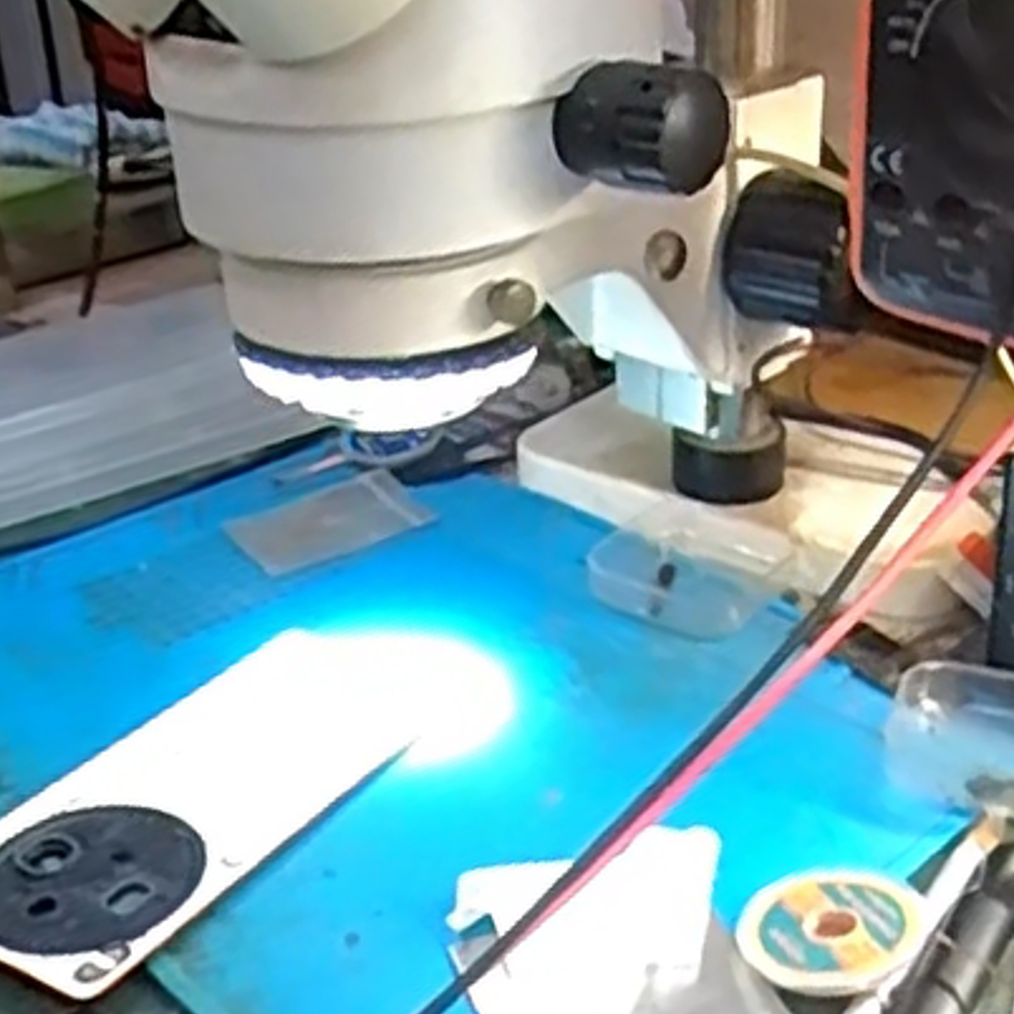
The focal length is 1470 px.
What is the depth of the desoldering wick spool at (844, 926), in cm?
36.6
